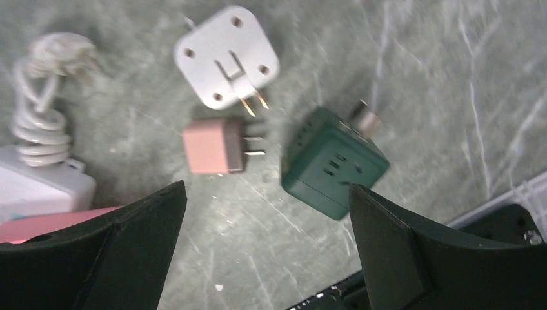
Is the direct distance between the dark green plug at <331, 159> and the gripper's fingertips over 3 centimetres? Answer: yes
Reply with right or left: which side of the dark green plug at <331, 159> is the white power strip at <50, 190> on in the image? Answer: left
